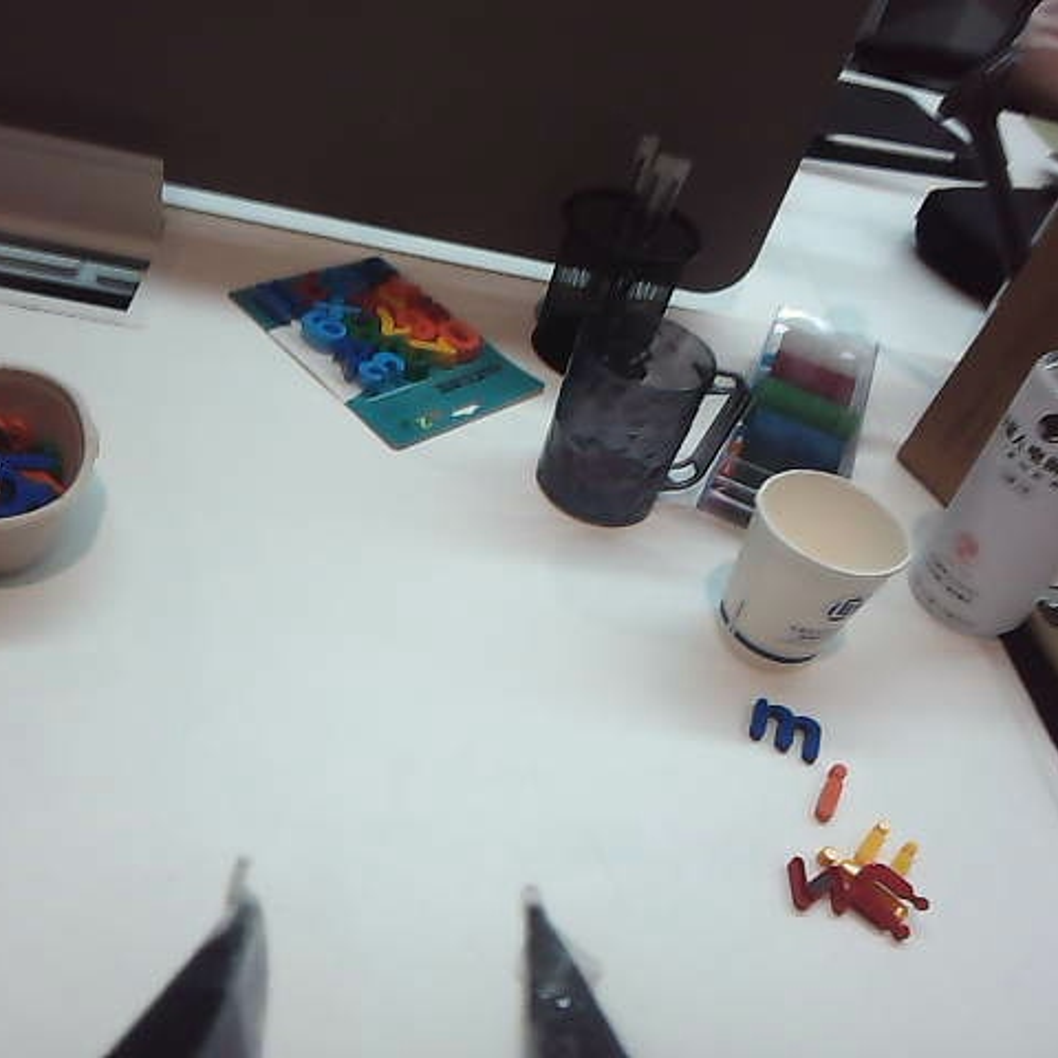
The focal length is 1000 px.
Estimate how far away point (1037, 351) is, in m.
0.587
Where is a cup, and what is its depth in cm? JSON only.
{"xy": [799, 527], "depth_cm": 50.6}
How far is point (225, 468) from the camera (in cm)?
54.0
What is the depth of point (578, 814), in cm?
43.2
